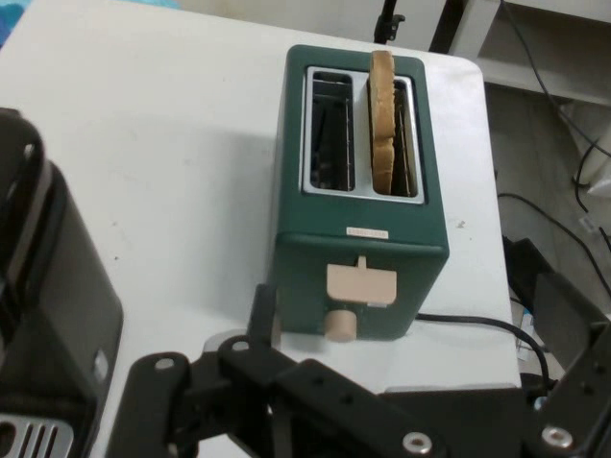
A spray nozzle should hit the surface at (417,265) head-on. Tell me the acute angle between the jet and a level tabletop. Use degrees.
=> 3
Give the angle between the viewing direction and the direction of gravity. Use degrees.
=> 35
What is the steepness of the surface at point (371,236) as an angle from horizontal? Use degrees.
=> 8
